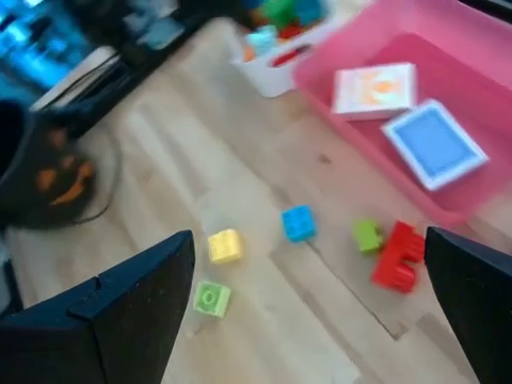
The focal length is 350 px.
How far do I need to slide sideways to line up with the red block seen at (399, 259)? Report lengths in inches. 3.8 inches right
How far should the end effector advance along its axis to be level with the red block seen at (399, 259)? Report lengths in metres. 0.185 metres
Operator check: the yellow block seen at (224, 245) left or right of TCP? left
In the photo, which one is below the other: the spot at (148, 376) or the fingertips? the spot at (148, 376)
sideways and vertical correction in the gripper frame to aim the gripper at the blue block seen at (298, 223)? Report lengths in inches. 0.1 inches right, 4.5 inches down
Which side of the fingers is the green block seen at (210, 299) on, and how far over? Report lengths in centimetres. 9.4 centimetres left
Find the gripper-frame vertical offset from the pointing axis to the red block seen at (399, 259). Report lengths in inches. 4.7 inches down
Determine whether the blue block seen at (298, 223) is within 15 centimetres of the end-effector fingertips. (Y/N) N
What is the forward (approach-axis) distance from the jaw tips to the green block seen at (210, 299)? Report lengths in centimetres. 22.4 centimetres
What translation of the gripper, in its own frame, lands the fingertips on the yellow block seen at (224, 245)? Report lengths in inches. 3.2 inches left, 5.8 inches down, 10.2 inches forward
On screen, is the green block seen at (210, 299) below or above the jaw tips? below
